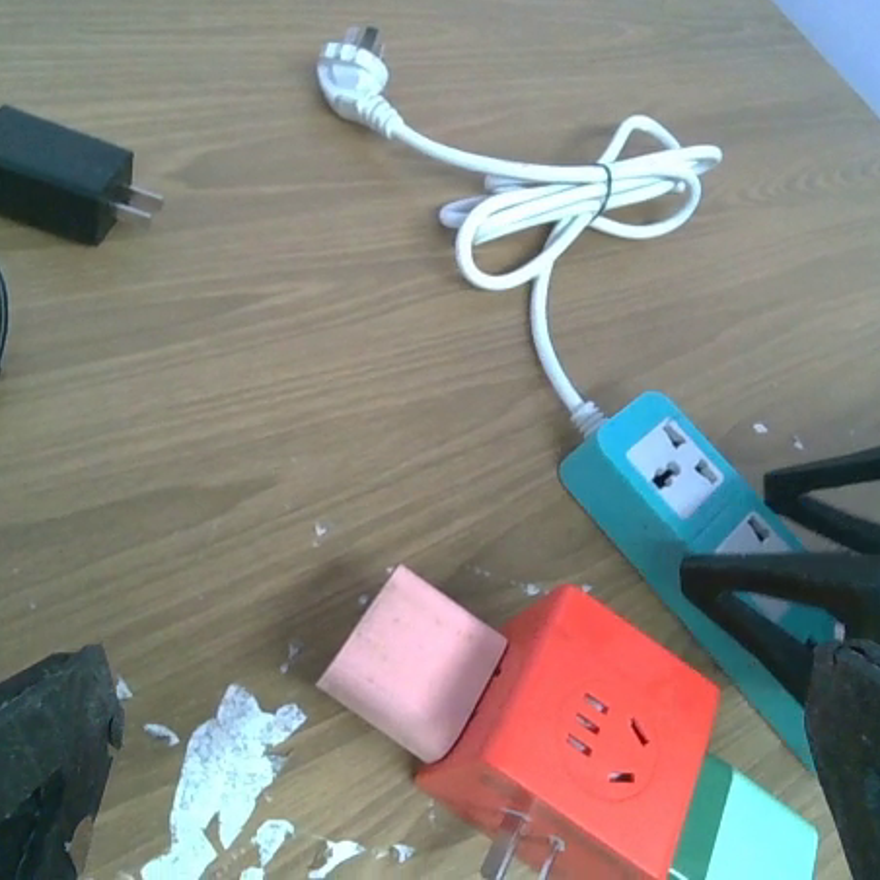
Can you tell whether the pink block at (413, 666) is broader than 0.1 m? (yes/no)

no

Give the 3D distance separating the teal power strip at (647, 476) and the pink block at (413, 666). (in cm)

12 cm

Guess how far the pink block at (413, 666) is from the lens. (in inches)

9 in

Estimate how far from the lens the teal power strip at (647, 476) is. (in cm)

30 cm

